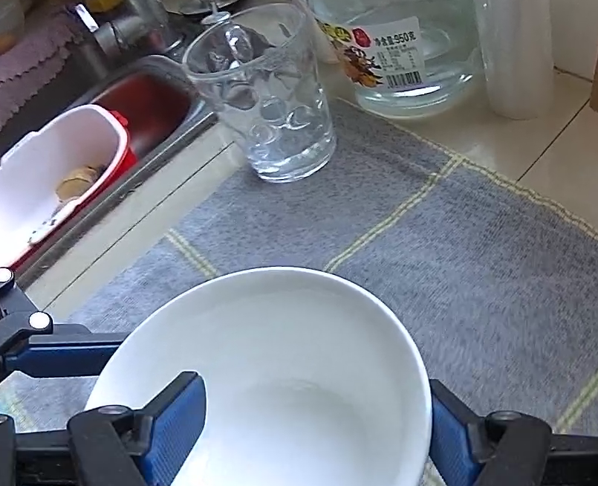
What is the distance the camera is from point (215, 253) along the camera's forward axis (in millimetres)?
336

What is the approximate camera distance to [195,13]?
1.854 ft

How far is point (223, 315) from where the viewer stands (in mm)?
156

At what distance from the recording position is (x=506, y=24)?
288 mm

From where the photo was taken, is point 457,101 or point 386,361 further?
point 457,101

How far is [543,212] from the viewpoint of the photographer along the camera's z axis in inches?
10.67

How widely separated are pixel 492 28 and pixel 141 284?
0.882 feet

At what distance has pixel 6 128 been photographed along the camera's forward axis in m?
0.837

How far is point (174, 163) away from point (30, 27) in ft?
2.253

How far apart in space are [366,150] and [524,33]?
4.97 inches

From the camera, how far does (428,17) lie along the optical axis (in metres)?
0.307

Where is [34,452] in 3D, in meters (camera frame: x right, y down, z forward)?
(-0.045, 0.035, 0.081)

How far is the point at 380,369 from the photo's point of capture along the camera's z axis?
5.41 inches

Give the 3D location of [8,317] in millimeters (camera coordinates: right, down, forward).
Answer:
(-104, 26, 176)

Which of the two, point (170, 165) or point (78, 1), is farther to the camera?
point (78, 1)

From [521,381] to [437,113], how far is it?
0.200 metres

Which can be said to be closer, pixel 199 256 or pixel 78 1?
pixel 199 256

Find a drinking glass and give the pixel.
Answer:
[267, 99]
